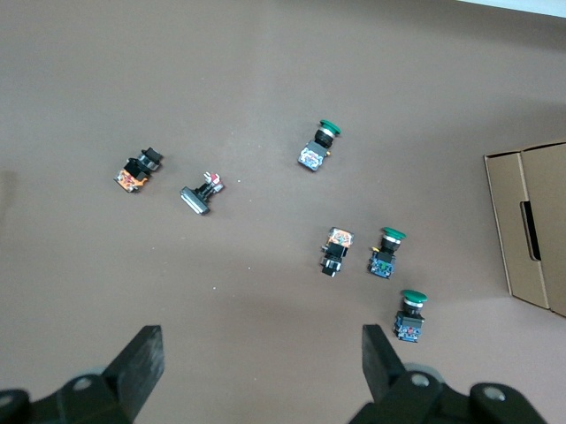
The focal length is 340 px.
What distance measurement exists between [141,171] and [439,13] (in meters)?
0.543

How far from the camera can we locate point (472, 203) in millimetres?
560

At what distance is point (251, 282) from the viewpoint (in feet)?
1.858

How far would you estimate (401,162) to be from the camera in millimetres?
559

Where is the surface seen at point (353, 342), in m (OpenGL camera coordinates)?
(0.114, -0.215, -0.569)

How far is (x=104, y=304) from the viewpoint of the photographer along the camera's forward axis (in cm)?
56.9

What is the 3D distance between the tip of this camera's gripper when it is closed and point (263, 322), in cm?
42.4

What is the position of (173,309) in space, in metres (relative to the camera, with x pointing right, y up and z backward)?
(-0.186, -0.161, -0.568)

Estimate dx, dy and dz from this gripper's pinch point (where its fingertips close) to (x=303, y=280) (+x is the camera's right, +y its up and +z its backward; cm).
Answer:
(4.1, -5.1, -40.2)

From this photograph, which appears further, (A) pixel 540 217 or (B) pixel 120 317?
(B) pixel 120 317

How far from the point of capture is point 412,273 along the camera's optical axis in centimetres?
56.5

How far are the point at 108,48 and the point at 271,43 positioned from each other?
0.266 m

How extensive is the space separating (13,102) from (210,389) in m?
0.577

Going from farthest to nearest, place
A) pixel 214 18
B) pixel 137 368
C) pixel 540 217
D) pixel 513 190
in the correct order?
1. pixel 214 18
2. pixel 513 190
3. pixel 540 217
4. pixel 137 368

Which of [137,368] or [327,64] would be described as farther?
[327,64]

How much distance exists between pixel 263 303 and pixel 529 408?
49.5cm

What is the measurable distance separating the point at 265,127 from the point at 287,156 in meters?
0.060

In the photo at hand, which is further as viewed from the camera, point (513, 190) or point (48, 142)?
point (48, 142)

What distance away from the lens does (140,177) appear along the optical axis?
0.538m

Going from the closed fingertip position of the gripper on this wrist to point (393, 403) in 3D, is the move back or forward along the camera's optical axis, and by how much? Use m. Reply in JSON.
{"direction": "back", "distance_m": 0.069}

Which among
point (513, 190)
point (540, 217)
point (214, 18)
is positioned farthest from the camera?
point (214, 18)

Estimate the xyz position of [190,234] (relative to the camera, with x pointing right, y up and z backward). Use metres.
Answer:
(-0.156, -0.035, -0.564)

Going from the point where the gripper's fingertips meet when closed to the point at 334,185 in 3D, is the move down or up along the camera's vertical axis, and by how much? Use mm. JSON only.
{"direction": "up", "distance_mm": 105}

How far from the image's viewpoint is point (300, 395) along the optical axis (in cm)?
57.3

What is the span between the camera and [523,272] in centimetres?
52.2

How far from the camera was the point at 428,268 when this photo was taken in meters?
0.564

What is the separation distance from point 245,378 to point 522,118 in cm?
62.9
